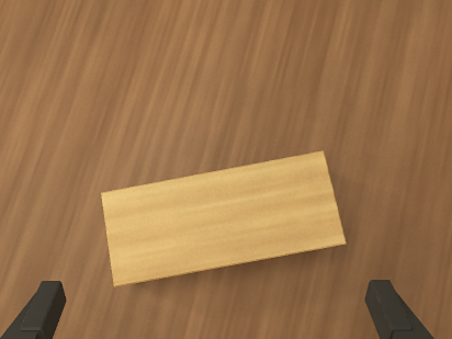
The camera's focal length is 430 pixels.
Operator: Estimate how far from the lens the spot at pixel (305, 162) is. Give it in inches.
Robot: about 5.8 inches
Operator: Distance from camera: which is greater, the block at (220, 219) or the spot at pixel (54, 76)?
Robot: the spot at pixel (54, 76)
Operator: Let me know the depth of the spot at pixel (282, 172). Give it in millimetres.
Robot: about 148 millimetres
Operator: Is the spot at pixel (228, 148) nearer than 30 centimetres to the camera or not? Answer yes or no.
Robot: yes
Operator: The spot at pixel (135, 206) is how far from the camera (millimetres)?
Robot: about 145 millimetres
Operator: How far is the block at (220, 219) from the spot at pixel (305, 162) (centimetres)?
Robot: about 3.5 centimetres
